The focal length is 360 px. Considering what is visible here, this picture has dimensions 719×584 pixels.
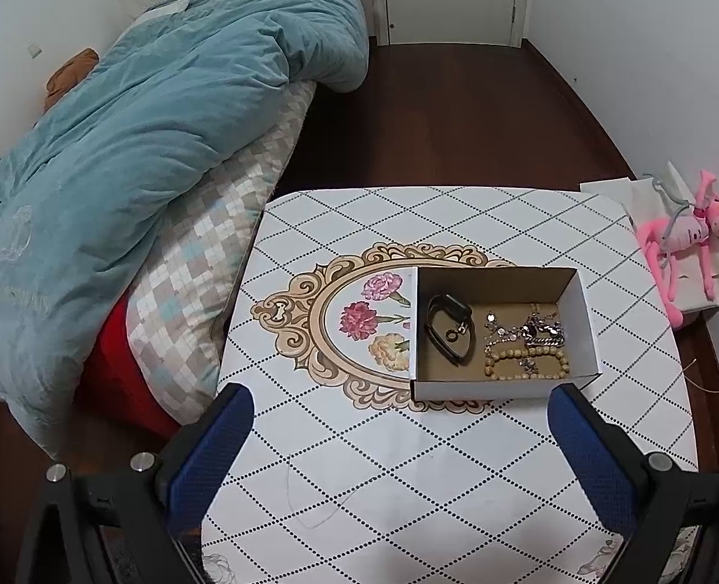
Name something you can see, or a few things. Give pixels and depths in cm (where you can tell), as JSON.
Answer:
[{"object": "open white cardboard box", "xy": [585, 320], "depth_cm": 29.8}, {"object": "teal duvet", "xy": [121, 159], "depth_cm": 37.4}, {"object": "black band", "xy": [448, 331]}, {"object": "beige bead bracelet", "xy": [524, 366]}, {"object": "pink plush toy", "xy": [687, 241], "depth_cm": 59.0}, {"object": "diamond-pattern cloth", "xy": [395, 497], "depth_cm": 30.0}]

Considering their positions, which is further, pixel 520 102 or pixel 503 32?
pixel 503 32

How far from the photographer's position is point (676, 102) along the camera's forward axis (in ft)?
2.02

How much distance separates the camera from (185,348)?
0.41m

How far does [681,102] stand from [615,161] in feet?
1.52

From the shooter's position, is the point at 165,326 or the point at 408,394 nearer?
the point at 408,394

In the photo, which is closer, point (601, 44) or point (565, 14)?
point (601, 44)

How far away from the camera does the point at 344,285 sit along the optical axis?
43.2 cm

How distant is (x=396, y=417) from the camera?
13.48 inches

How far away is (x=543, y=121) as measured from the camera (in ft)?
4.21

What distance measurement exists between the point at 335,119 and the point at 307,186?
428mm

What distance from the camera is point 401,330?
0.39m

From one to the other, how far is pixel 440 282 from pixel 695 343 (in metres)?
0.91

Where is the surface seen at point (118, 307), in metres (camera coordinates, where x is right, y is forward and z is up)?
(-0.316, 0.390, -0.022)

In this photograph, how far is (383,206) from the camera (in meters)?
0.49

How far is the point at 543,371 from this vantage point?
339 millimetres

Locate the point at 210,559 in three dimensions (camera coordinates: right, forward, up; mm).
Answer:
(-167, 277, -282)

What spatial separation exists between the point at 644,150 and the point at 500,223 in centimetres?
93.5
